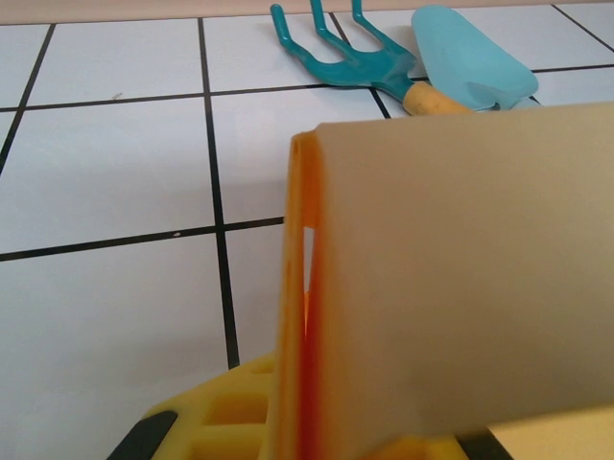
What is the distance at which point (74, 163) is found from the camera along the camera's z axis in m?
0.18

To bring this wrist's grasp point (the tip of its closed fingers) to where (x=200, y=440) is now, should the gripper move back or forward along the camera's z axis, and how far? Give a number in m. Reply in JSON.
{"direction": "back", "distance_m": 0.037}

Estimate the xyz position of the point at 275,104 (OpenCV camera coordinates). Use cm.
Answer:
(-1.7, -7.3, 21.9)

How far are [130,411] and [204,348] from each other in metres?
0.03

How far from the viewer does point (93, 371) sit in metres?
0.13

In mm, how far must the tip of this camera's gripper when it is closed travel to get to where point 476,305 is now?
42

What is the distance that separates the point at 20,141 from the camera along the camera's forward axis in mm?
190

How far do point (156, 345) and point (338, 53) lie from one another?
8.43 inches

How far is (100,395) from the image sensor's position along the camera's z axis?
121 millimetres

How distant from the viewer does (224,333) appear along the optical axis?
13.6 centimetres

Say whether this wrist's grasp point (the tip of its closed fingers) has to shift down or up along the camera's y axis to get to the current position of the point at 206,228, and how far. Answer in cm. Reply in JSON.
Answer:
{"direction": "up", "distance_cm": 3.6}

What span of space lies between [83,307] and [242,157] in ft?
0.32

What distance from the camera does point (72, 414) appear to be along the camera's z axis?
0.386ft

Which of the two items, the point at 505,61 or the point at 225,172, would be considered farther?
the point at 505,61

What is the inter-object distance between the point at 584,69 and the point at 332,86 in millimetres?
183

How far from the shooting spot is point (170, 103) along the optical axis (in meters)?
0.21

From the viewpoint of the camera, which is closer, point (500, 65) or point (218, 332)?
point (218, 332)

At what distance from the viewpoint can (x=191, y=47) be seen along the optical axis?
9.94 inches

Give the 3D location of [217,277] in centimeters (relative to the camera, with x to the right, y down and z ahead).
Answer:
(-3.5, 1.8, 15.0)

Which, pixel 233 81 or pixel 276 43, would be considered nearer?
pixel 233 81

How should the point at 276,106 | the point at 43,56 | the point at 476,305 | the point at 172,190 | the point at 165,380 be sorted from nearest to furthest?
the point at 476,305
the point at 165,380
the point at 172,190
the point at 276,106
the point at 43,56

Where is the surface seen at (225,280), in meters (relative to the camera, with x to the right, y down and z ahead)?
(-0.031, 0.019, 0.149)

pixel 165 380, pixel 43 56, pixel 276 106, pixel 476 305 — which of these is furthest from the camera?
pixel 43 56

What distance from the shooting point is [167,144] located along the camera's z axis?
0.19 meters

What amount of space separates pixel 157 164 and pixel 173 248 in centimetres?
5.2

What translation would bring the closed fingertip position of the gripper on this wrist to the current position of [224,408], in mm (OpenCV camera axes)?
(-16, -2, -25)

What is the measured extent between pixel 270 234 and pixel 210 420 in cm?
10.6
